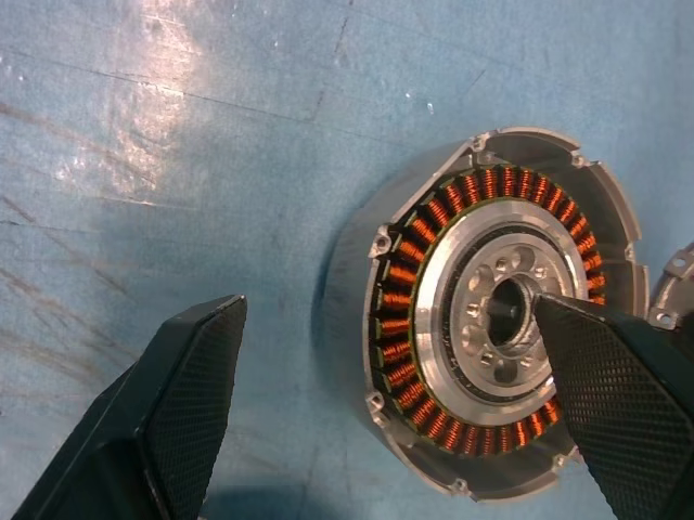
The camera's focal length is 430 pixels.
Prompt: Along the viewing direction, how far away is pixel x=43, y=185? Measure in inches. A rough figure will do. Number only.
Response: 4

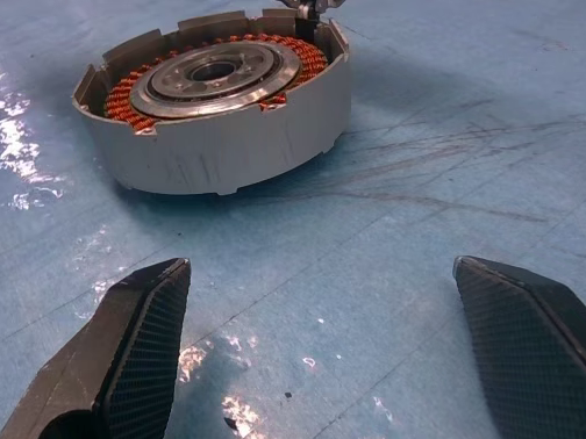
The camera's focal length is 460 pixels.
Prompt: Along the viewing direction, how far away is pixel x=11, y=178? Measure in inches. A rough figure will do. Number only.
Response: 7

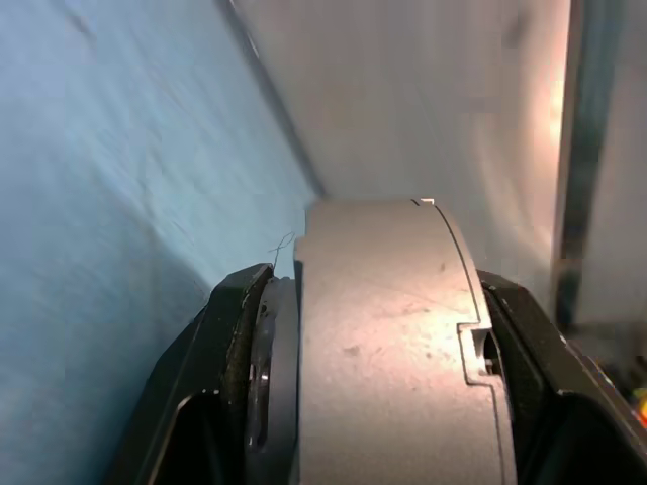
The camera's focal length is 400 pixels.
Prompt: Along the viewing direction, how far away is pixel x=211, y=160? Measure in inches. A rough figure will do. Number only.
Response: 7

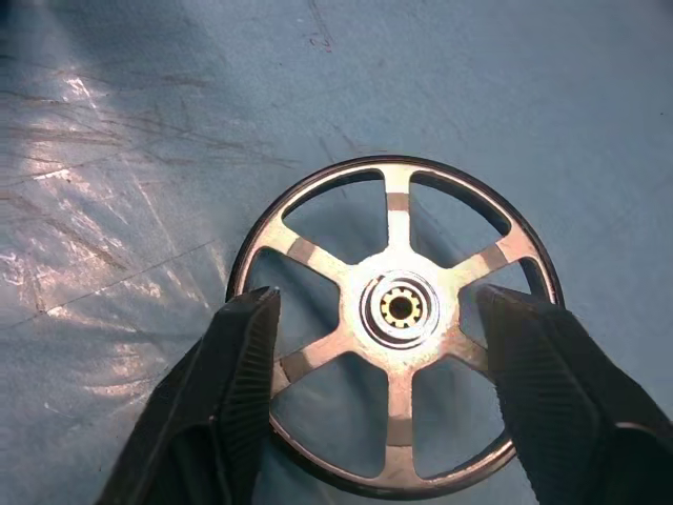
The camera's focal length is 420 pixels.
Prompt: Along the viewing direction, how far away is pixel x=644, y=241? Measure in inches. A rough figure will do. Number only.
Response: 7

